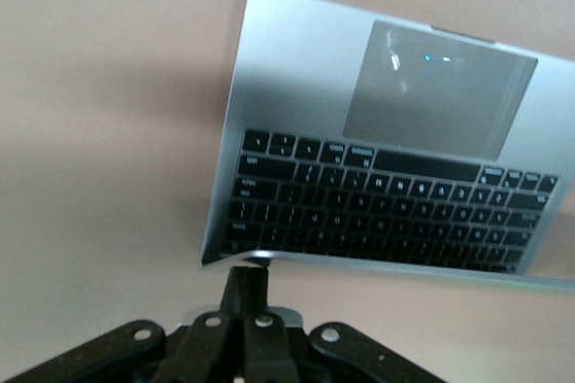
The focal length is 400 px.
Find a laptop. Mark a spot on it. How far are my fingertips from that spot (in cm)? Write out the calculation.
Where the fingertips would meet: pixel (248, 291), depth ≈ 16.4 cm
Laptop: pixel (392, 143), depth ≈ 29.7 cm
Ahead = object depth - fingertip depth = 29.7 - 16.4 = 13.3 cm
Right of the fingertips ≈ 9.9 cm
Down from the fingertips ≈ -6.0 cm
Distance = √(ahead² + right² + down²) = √(13.3² + 9.9² + (-6.0)²) = 17.6 cm
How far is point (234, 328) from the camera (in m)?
0.12
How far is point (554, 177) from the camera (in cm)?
33.7
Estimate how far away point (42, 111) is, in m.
0.25
